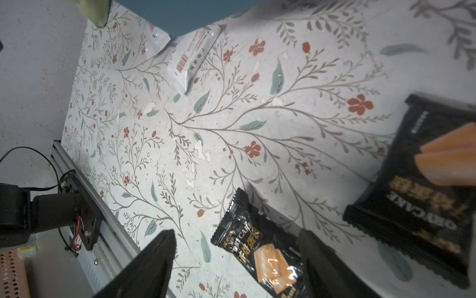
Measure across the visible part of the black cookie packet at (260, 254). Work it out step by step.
Actual size ≈ 4.3 cm
Edges: (247, 270), (283, 230)
Size in the image = √((283 - 247)² + (270 - 230)²) = 54 px
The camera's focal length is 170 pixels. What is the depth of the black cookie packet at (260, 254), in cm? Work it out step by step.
Depth = focal length · actual size / size in the image = 170 · 4.3 / 54 = 13.5 cm
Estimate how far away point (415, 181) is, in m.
0.092
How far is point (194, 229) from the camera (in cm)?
19.1
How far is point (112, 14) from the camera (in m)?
0.370
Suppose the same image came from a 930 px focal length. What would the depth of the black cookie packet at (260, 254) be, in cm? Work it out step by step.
Depth = focal length · actual size / size in the image = 930 · 4.3 / 54 = 74.1 cm
